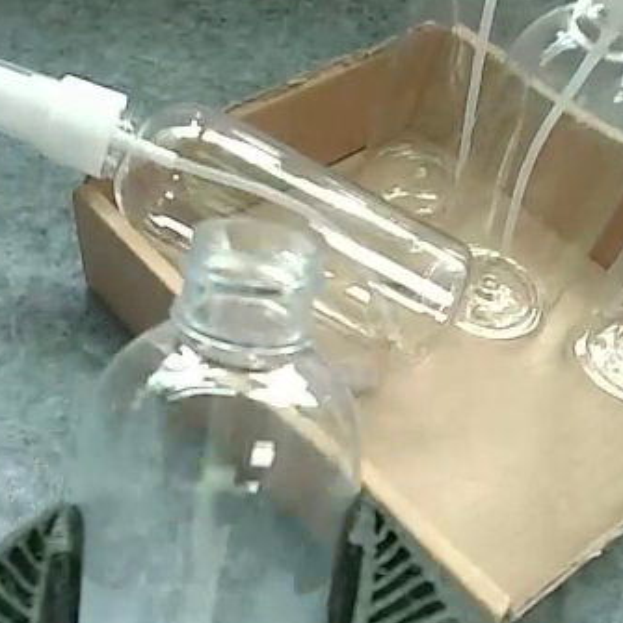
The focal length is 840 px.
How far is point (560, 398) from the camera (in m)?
0.249
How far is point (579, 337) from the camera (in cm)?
26.3
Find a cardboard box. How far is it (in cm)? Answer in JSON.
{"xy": [514, 469], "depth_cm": 23.5}
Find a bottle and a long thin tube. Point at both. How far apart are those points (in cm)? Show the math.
Bottle: at (216, 469), depth ≈ 11.5 cm
Long thin tube: at (610, 32), depth ≈ 18.2 cm
Gap in the image plane ≈ 12.2 cm
Depth gap = 18.2 - 11.5 = 6.7 cm
Total distance = √(gap in the image plane² + depth gap²) = √(12.2² + 6.7²) = 13.9 cm
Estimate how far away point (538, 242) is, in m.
0.267
